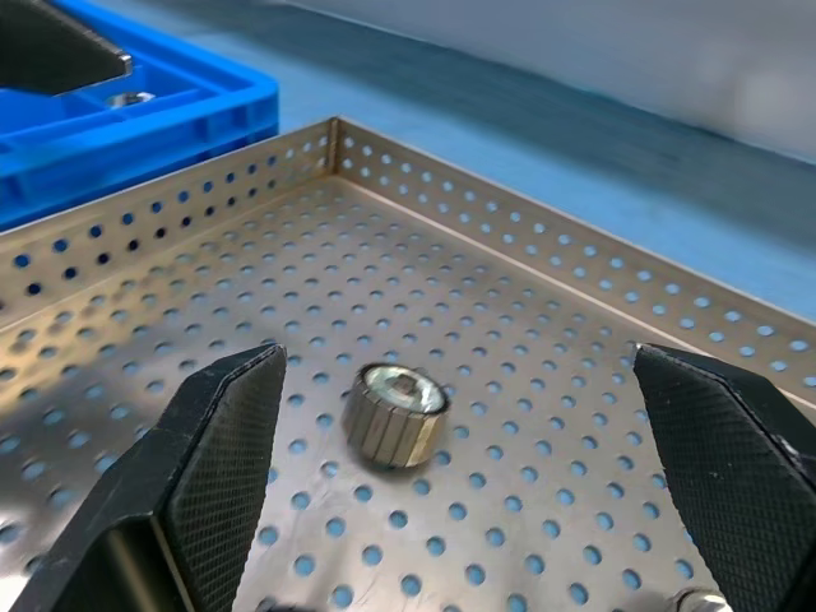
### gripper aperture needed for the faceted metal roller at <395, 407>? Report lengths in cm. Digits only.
3.4

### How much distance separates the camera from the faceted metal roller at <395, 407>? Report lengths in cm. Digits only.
16.7

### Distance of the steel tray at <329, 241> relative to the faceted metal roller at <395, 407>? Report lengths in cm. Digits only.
14.2

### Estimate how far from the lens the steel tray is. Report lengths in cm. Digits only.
28.5

